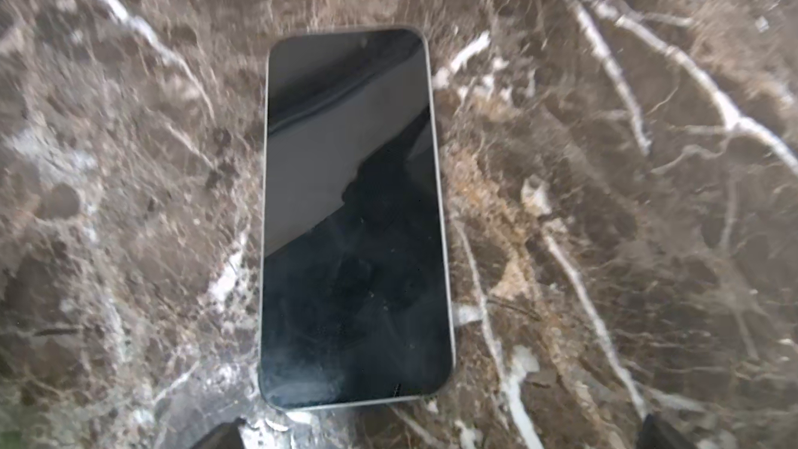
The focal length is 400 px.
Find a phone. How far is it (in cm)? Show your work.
Position in the image: (355, 324)
Edges: (333, 33), (359, 403)
Apparent span = sqrt((359 - 333)^2 + (403 - 33)^2) = 371 px
True span ≈ 14.7 cm
Depth = focal length * true span / apparent span = 400 * 14.7 / 371 = 15.8 cm
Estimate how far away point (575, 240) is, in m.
0.168
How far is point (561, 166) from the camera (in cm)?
17.7
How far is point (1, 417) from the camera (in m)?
0.143
